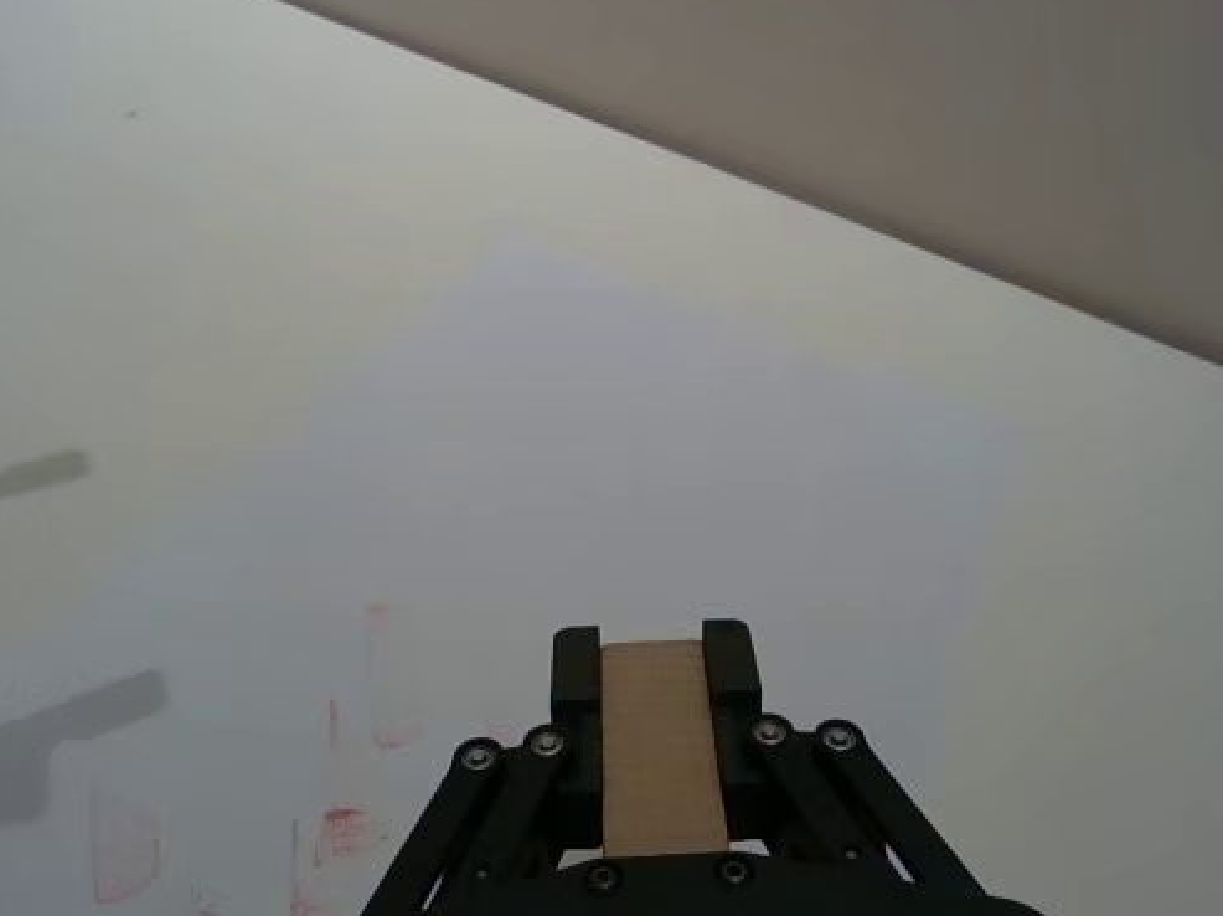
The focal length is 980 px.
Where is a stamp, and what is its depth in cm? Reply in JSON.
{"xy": [661, 748], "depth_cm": 15.4}
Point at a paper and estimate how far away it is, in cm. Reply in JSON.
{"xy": [680, 453], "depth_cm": 32.7}
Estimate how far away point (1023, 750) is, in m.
0.263
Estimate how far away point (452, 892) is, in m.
0.126
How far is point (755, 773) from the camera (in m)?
0.150
